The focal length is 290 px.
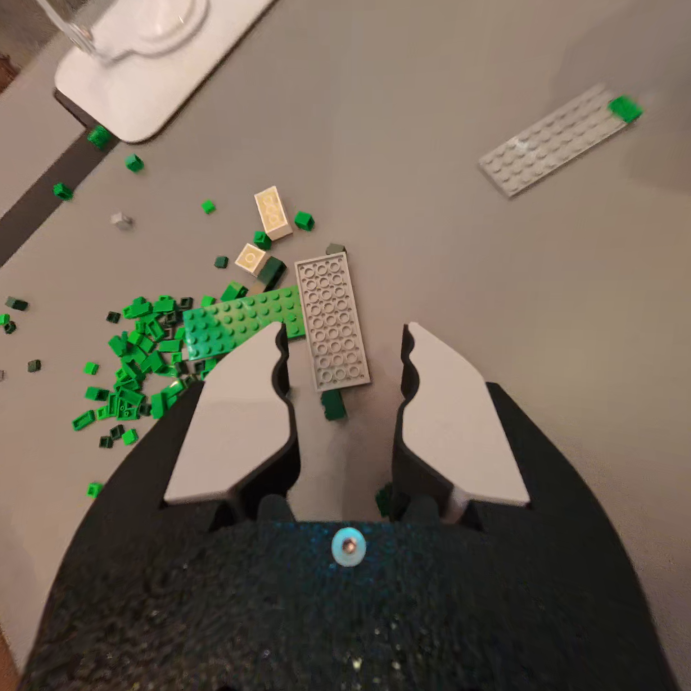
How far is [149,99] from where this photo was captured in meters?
0.25

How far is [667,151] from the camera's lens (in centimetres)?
16.0

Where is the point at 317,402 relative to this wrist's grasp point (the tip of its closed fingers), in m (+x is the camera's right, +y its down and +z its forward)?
(-0.017, 0.043, 0.029)

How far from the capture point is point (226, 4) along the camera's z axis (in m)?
0.26

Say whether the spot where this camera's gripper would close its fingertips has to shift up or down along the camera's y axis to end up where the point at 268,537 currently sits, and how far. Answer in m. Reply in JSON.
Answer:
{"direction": "down", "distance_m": 0.042}

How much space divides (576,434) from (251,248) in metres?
0.21

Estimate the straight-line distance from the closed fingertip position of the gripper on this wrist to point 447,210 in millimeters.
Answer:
105

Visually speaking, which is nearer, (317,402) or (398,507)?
(398,507)

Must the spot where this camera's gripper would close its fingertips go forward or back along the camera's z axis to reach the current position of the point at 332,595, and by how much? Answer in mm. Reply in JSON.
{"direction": "back", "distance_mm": 100}

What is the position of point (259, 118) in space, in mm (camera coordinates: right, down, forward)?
(-67, -178, 228)

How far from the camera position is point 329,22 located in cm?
23.3

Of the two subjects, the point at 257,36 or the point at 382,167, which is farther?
the point at 257,36

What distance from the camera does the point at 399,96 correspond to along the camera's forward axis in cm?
20.4

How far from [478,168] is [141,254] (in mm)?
248

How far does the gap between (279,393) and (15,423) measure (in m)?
0.26

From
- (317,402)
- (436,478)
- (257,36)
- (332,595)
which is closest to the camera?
(332,595)

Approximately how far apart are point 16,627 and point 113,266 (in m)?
0.25

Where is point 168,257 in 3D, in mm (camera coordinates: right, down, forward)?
(-134, -66, 219)

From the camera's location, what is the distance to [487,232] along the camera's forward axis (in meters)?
0.17

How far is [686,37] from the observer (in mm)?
170

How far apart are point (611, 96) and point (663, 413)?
182 millimetres

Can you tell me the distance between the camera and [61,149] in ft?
0.89

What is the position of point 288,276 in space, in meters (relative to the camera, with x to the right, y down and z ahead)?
(-0.038, -0.047, 0.195)

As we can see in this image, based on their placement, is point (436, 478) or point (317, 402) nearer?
point (436, 478)

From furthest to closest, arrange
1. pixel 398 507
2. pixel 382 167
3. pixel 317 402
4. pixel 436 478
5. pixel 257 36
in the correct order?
pixel 257 36 > pixel 382 167 > pixel 317 402 > pixel 398 507 > pixel 436 478

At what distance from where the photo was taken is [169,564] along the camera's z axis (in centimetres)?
4.8

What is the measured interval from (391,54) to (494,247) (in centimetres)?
17.2
